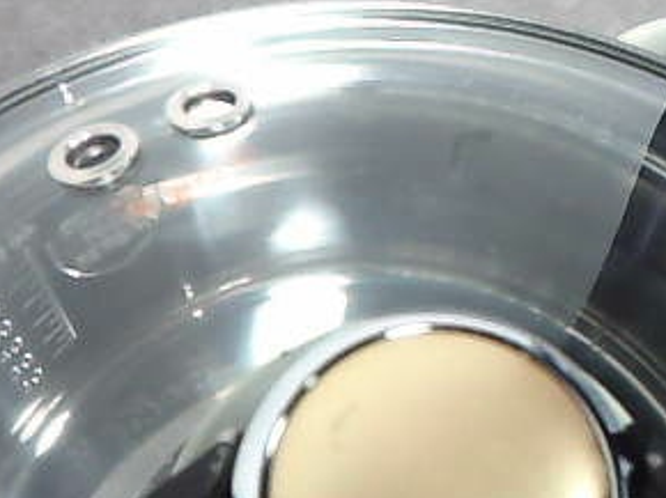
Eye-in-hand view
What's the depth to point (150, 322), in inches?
Close to 9.0 in.
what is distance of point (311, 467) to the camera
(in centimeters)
Looks like 11.1 cm.
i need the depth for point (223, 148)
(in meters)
Estimated at 0.222 m.
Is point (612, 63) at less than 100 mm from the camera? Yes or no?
no
